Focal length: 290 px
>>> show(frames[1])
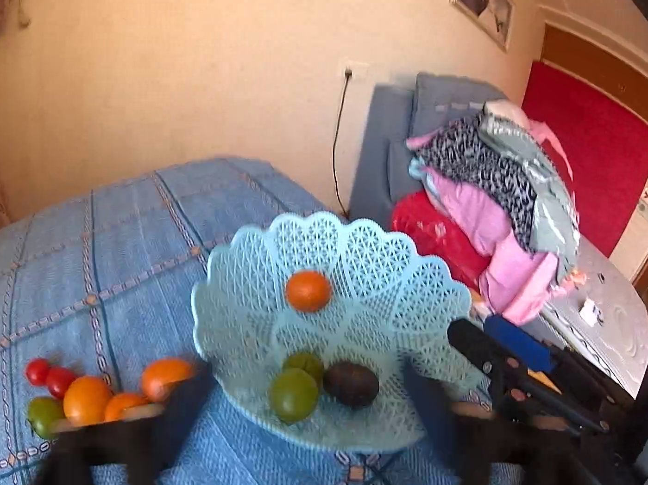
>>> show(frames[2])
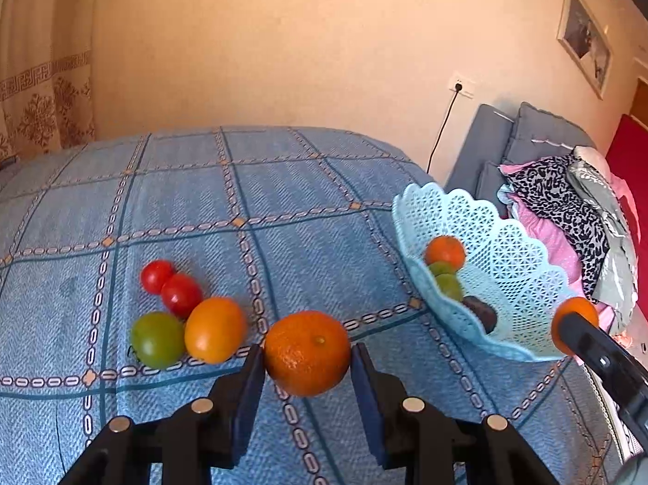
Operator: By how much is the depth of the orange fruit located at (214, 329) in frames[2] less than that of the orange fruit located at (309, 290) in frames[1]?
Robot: 79 millimeters
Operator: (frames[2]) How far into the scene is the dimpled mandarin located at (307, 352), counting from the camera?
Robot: 114 millimeters
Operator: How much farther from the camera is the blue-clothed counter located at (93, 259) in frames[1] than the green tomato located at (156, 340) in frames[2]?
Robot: 123 millimeters
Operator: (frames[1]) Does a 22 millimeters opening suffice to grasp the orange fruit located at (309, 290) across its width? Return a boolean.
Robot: False
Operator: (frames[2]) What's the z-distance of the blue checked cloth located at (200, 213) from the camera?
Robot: 258 millimeters
